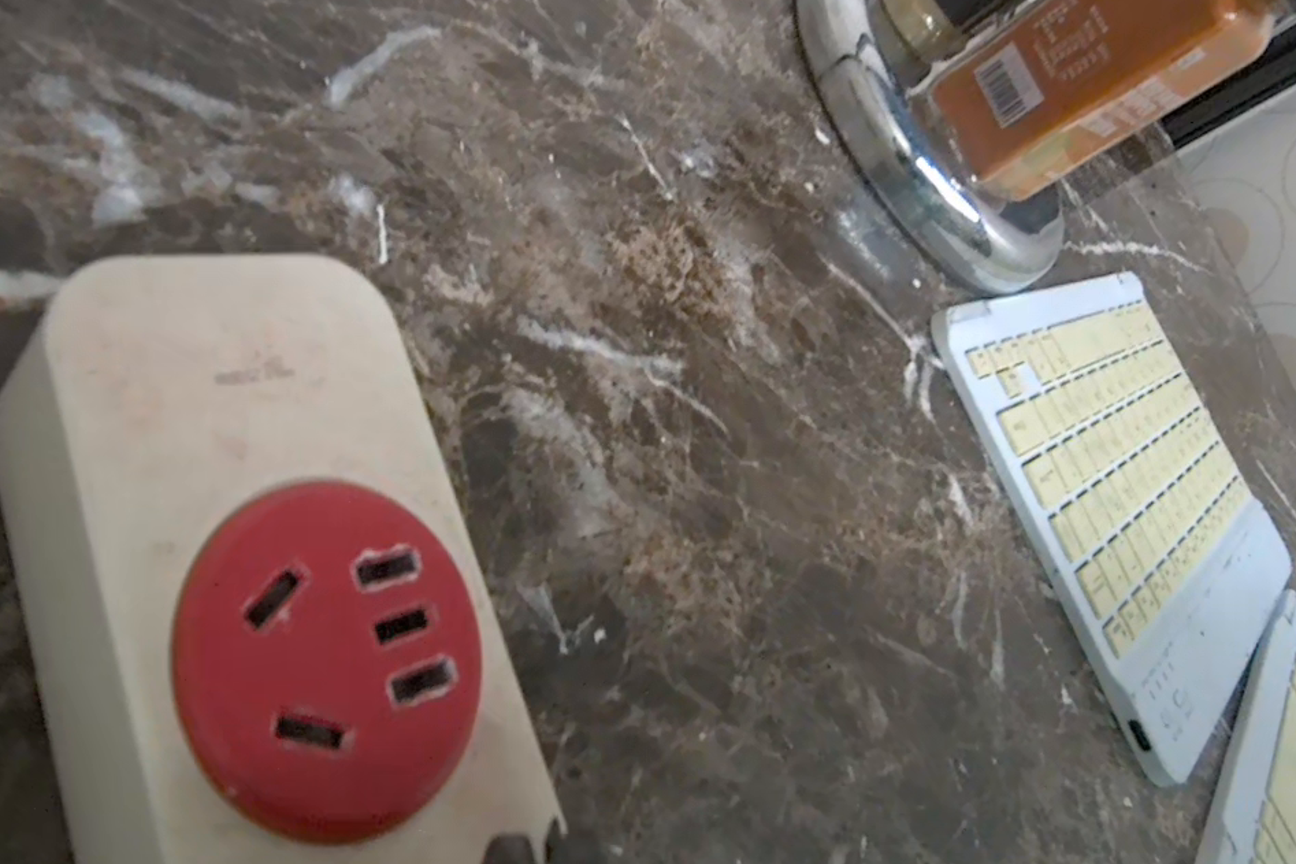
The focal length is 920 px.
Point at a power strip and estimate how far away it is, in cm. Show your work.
Location: (215, 379)
Endpoints: (55, 760), (511, 663)
Size in pixels = √((511 - 55)² + (760 - 663)²) = 466 px
Physical size ≈ 5.2 cm
Distance from the camera = focal length × physical size / size in pixels = 920 × 5.2 / 466 = 10.3 cm
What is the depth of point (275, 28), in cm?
17.8
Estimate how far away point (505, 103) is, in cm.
21.4
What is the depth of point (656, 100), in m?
0.26
